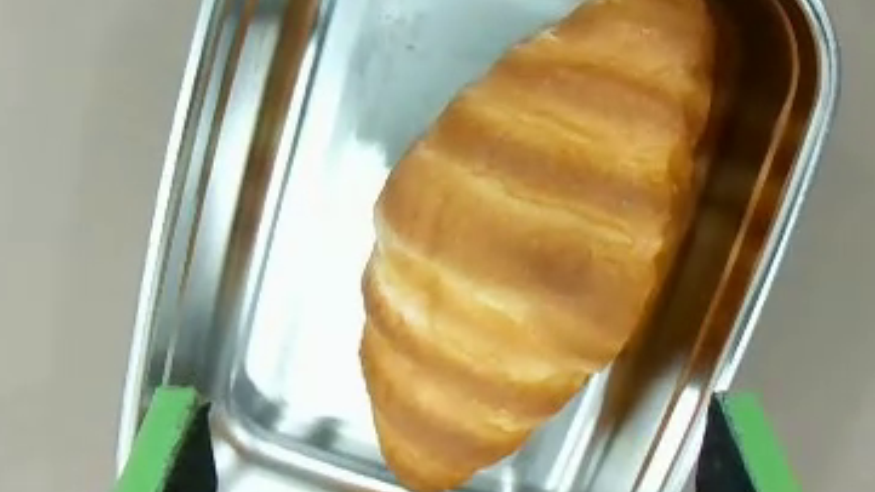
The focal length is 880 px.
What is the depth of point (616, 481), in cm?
20.6
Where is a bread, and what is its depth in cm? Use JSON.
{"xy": [534, 214], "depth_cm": 18.5}
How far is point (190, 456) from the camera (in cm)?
11.4
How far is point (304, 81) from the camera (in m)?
0.22
